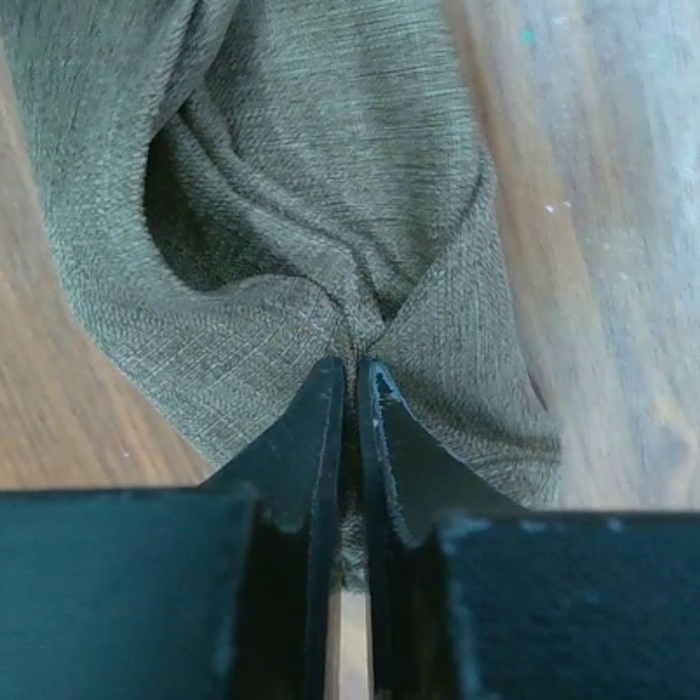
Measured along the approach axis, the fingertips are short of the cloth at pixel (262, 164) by 2.3 cm.
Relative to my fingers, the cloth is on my left.
